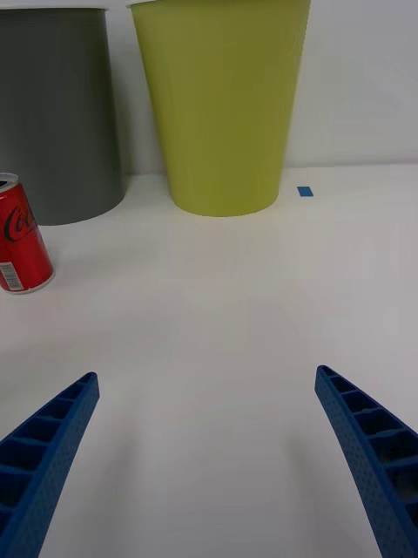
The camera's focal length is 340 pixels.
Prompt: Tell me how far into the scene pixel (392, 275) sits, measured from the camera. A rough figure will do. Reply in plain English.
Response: Looks like 33cm.

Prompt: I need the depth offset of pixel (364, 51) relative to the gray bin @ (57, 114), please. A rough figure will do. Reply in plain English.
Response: About 11cm.

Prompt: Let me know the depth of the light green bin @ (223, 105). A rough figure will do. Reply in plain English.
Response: The light green bin @ (223, 105) sits about 36cm away.

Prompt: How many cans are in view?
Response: one

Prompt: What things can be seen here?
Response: two bins, a soda can, a small blue square, gripper fingers

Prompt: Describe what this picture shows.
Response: A red Coca-Cola can stands on a white surface near a dark gray bin and a yellow-green bin, with two blue gripper fingers in the foreground.

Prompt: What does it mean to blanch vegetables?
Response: boil them briefly, then cool in ice water

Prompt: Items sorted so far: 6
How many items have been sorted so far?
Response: 6 items

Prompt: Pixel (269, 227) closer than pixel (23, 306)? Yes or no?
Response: no

